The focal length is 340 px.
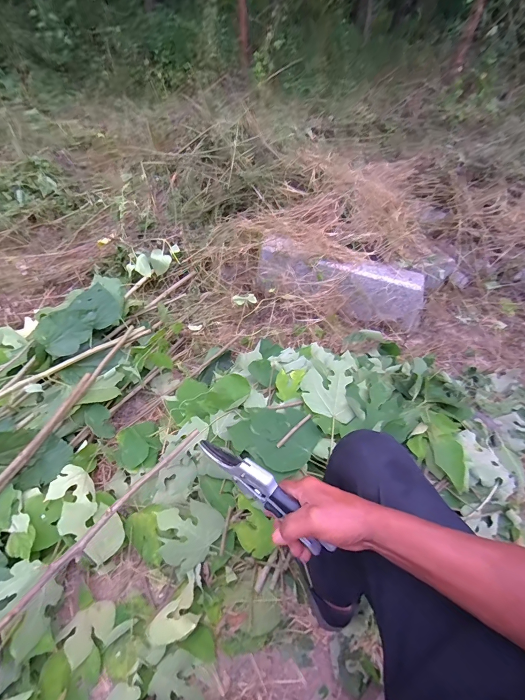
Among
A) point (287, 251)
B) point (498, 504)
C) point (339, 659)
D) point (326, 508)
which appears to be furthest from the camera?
point (287, 251)

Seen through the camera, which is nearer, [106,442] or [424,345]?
[106,442]

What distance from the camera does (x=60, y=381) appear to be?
0.863m

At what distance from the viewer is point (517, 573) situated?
0.312 metres

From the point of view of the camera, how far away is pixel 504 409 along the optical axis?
41.93 inches

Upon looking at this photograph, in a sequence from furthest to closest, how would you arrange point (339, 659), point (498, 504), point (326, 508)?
point (498, 504) > point (339, 659) > point (326, 508)

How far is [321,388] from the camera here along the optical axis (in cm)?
83.5

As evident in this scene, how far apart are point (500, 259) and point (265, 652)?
5.674 ft

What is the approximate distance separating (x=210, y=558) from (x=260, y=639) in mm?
173

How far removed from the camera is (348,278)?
126.5 centimetres

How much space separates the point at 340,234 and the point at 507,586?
126.4 cm

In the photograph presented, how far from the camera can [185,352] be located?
1085mm

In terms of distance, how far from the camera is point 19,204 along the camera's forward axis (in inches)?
63.83

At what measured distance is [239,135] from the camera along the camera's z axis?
5.011 feet

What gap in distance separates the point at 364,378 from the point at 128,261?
90.3cm

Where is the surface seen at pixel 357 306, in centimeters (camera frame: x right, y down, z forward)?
(36.5, -16.5, 130.6)

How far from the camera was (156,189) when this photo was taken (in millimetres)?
1416

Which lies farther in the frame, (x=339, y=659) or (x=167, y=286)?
(x=167, y=286)

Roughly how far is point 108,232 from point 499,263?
1.674 m

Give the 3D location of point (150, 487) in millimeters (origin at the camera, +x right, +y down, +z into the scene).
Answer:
(-263, 323, 798)

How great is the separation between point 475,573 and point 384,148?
9.153 feet

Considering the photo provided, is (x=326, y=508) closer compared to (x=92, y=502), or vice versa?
(x=326, y=508)

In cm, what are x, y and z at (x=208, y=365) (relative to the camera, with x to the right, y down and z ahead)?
(-16.6, 4.8, 103.9)
